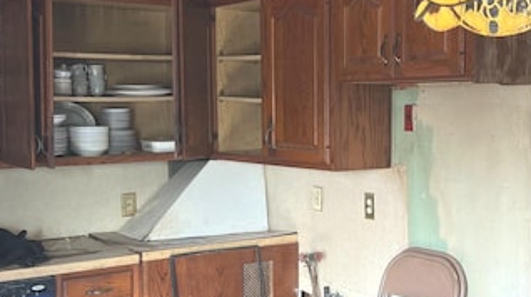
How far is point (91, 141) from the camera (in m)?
3.70
